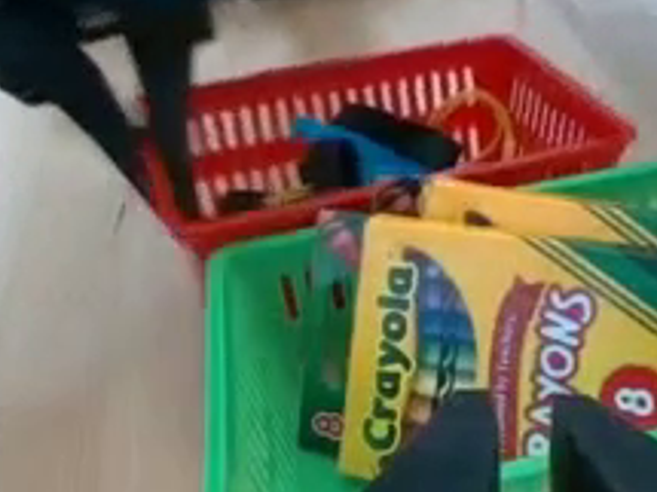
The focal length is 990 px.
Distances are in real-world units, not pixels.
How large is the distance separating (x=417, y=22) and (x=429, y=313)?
361mm

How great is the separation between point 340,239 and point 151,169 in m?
0.092

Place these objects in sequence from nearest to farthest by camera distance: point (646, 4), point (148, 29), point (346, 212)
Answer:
point (346, 212) < point (148, 29) < point (646, 4)

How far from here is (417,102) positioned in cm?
41.0

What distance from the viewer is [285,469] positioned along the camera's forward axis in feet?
0.894

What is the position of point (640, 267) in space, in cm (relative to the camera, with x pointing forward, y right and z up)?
(23.7, 7.7, -0.5)

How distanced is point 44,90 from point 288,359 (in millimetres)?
119

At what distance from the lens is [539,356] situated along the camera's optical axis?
246mm

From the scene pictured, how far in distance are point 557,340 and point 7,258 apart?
26.6 cm

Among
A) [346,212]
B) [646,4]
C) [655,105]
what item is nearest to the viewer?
[346,212]

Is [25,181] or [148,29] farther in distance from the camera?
[25,181]

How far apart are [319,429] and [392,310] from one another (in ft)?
0.147

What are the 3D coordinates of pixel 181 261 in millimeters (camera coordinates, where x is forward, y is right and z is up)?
(403, -57, -6)

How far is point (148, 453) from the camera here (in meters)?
0.308

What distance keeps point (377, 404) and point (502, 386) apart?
36mm

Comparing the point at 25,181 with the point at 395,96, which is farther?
the point at 25,181

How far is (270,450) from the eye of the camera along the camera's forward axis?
10.45 inches

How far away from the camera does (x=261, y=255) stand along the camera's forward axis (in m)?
0.288

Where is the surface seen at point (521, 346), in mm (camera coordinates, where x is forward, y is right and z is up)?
(248, 49, -26)

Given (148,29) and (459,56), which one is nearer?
(148,29)

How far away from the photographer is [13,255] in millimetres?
429

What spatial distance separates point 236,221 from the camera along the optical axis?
1.032ft

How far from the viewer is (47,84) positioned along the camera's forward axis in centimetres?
32.9
